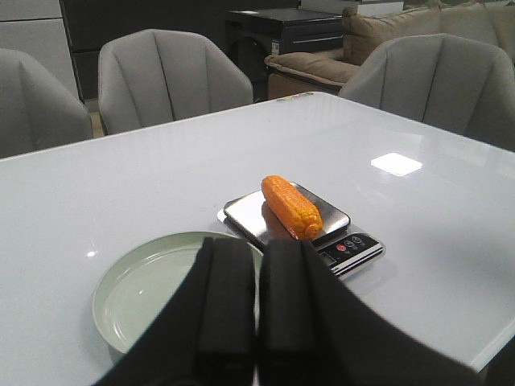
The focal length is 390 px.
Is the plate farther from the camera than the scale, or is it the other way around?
the scale

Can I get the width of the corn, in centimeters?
approx. 4.7 centimeters

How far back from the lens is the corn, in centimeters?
approx. 49.5 centimeters

